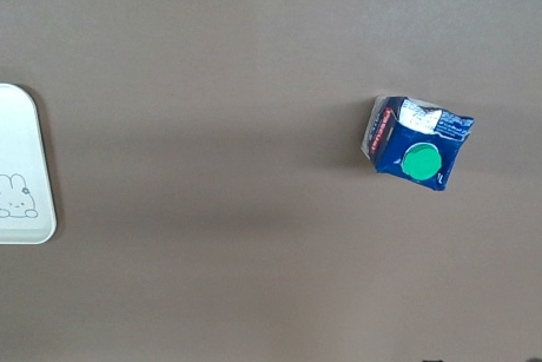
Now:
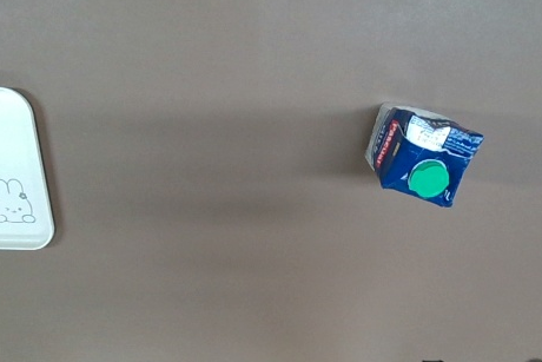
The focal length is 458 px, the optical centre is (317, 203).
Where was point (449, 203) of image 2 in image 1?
[442, 186]
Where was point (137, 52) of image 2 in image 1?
[138, 48]
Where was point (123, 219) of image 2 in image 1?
[124, 213]
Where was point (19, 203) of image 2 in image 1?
[22, 198]
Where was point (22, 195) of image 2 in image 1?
[25, 190]
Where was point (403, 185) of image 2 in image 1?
[396, 168]
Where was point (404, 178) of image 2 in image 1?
[398, 162]
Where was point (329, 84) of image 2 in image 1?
[325, 77]
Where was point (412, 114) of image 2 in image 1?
[405, 99]
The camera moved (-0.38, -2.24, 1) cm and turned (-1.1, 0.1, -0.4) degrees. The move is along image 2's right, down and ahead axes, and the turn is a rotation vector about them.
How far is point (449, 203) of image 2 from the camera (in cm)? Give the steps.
In image 1: (442, 186)
Lens distortion: small
Corrected for the turn = (442, 186) rotated by (1.1, -0.1, 0.4) degrees = (441, 178)
Disparity in y = 178 - 203 = -25 px
Pixels from centre = 178 - 203 = -25 px
Depth = (focal length * move down - pixels from centre * move ahead) / disparity = (458 * (-2.24) - (-25) * 1) / (-25) = (-1025.92 - (-25)) / (-25) = -1000.92 / (-25) = 40.0 cm
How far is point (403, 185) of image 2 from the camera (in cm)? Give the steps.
In image 1: (396, 168)
Lens distortion: small
Corrected for the turn = (396, 168) rotated by (1.1, -0.1, 0.4) degrees = (396, 160)
Disparity in y = 160 - 185 = -25 px
Pixels from centre = 160 - 203 = -43 px
Depth = (focal length * move down - pixels from centre * move ahead) / disparity = (458 * (-2.24) - (-43) * 1) / (-25) = (-1025.92 - (-43)) / (-25) = -982.92 / (-25) = 39.3 cm
